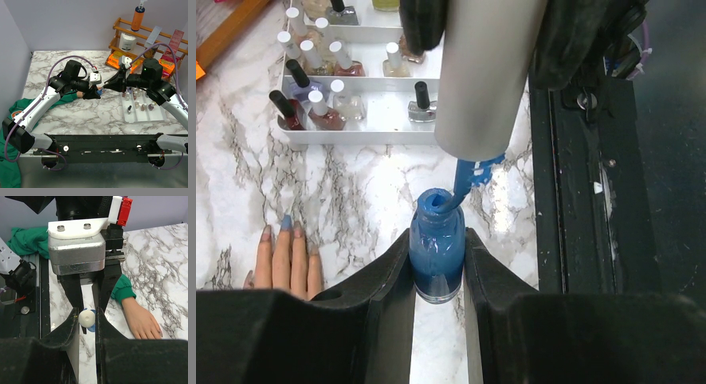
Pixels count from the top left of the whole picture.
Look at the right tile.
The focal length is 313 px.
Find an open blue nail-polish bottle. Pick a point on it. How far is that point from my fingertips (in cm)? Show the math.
Where the fingertips would meet: at (439, 235), depth ~ 14.9 cm
Open blue nail-polish bottle: at (434, 254), depth ~ 10.4 cm
Ahead = object depth - fingertip depth = 10.4 - 14.9 = -4.5 cm
Right of the fingertips ~ 0.0 cm
Down from the fingertips ~ 0.1 cm
Straight-line distance = sqrt(ahead**2 + right**2 + down**2) = sqrt((-4.5)**2 + 0.0**2 + 0.1**2) = 4.5 cm
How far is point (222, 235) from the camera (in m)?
0.37
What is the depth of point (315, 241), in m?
0.38
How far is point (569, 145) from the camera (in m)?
0.44
